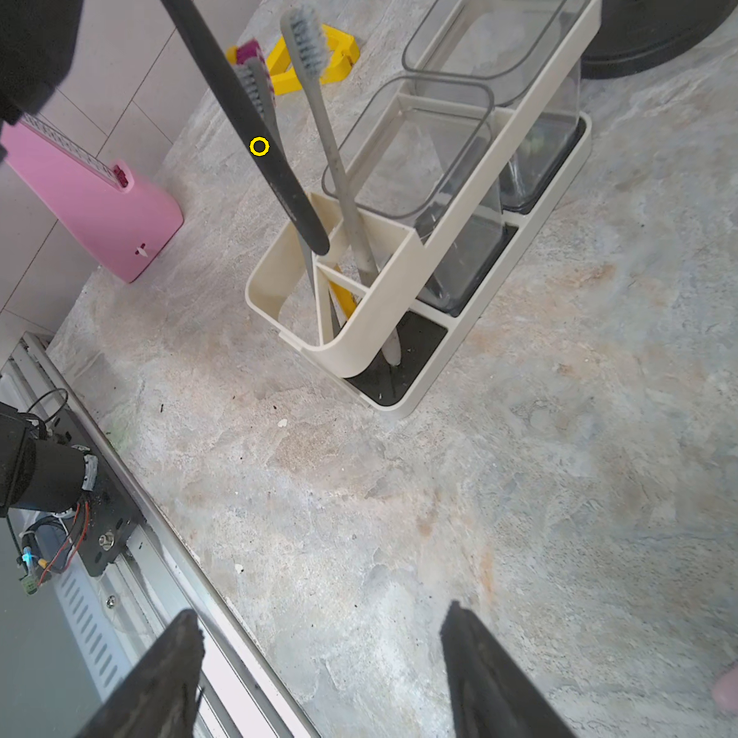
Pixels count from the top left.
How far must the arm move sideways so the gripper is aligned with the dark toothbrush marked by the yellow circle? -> Left by 1.1 inches.
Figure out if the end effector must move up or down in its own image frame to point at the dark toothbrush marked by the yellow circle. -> Up.
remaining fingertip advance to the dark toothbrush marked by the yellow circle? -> 5.0 inches.
